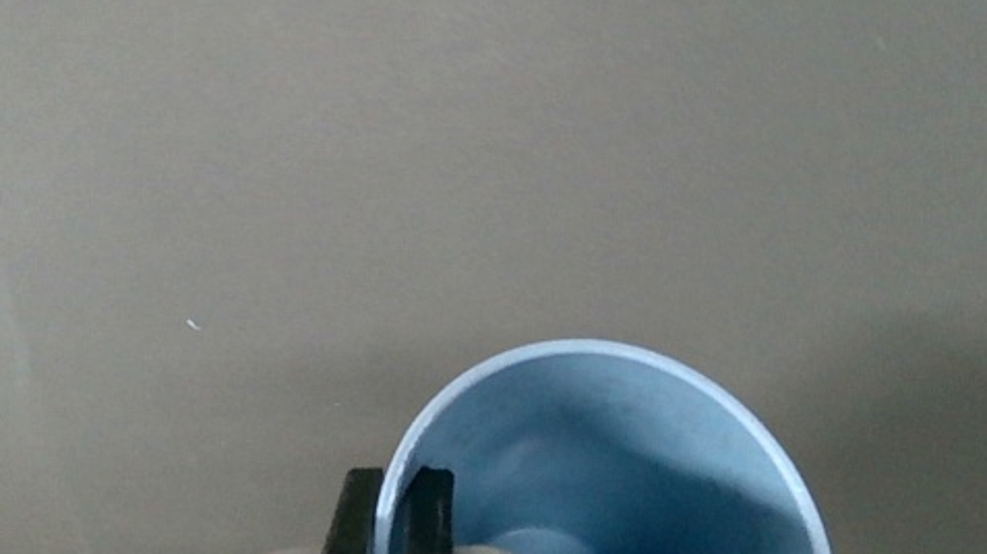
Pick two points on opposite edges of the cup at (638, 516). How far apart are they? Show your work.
Physical span ~ 8.1 cm
Endpoints: (378, 512), (820, 519)
Span in the image = sqrt((820 - 378)**2 + (519 - 512)**2) = 442 px
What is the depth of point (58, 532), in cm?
49.7
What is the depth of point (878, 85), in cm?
27.1
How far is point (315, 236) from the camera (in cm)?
37.8
